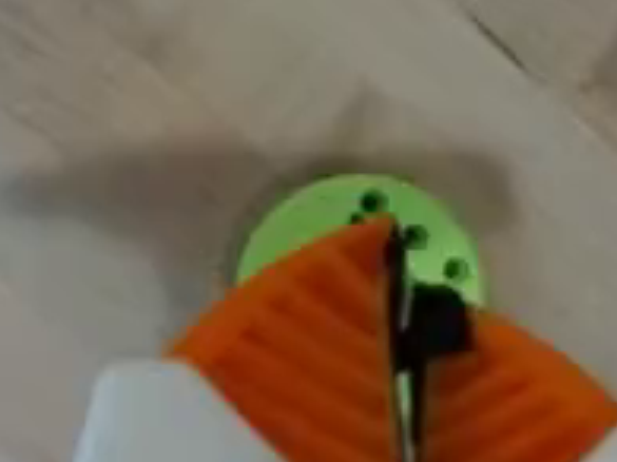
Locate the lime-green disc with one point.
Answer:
(321,216)

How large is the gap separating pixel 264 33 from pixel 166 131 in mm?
49

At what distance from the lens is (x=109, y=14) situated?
40.3 cm

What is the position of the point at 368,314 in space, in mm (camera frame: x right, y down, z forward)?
(9, 13, 174)

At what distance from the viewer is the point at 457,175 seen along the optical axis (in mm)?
425

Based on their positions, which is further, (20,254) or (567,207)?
(567,207)

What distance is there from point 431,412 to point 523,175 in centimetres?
27.2

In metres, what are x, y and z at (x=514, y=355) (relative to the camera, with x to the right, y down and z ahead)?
(0.032, 0.019, 0.177)

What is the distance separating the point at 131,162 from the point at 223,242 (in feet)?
0.138

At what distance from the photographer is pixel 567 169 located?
432 millimetres

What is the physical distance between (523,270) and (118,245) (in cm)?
14.8

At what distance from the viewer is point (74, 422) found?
40.7 cm

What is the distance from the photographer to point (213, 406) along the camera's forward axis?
0.519 feet

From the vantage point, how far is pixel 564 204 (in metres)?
0.432

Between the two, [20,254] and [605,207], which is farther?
[605,207]

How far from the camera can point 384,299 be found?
0.581ft

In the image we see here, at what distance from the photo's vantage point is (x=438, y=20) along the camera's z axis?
1.380 ft
